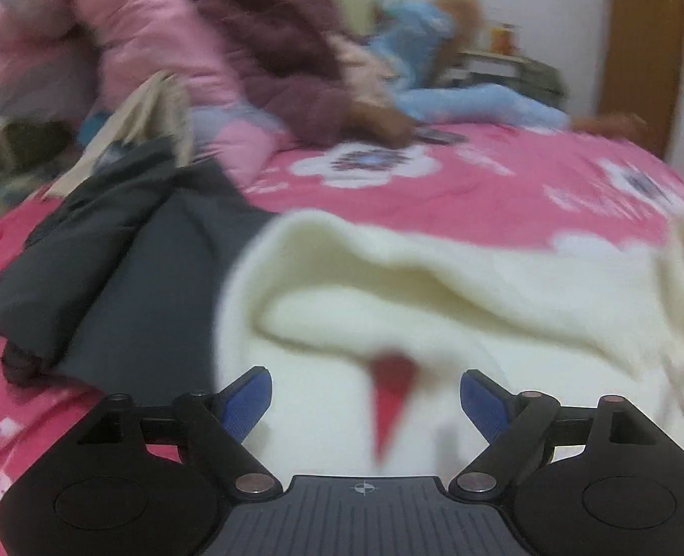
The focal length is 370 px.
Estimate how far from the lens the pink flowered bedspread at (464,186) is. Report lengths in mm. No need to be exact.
Somewhere near 501mm.
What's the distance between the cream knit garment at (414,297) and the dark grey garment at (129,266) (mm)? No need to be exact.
approx 221mm
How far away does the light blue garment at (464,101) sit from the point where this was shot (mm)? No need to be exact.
Close to 807mm.
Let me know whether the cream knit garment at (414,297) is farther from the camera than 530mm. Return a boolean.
False
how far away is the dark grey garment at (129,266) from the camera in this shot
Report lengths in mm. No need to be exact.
Its depth is about 267mm.
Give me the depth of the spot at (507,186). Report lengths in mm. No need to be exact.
I'd say 505mm.
